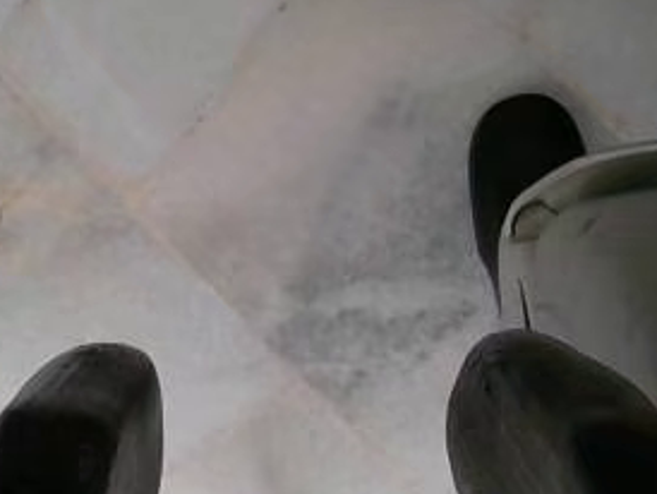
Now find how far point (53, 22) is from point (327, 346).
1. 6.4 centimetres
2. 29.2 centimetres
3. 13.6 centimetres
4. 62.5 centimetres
2
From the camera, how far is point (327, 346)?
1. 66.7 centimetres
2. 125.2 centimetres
1
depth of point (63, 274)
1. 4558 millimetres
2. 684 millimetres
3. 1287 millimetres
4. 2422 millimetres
2
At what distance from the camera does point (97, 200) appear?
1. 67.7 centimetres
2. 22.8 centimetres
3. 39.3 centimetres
1
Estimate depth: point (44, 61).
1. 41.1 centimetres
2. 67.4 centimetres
2
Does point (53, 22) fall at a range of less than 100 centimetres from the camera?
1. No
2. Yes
2
